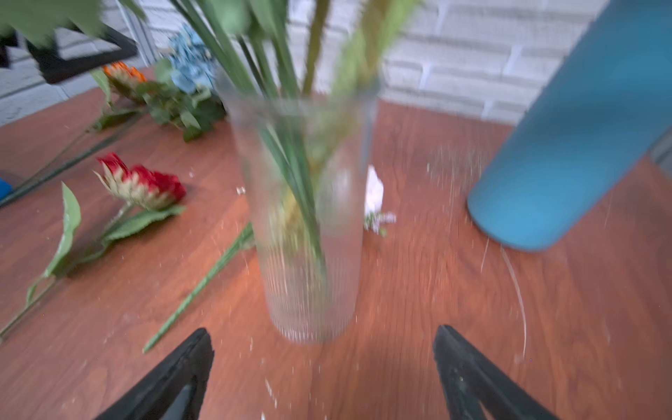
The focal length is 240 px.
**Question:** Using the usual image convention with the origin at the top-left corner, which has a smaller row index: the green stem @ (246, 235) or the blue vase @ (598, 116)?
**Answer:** The blue vase

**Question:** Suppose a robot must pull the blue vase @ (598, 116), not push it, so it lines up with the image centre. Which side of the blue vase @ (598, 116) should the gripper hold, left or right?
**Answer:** Left

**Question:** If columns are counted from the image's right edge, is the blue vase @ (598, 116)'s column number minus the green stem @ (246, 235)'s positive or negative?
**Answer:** Negative

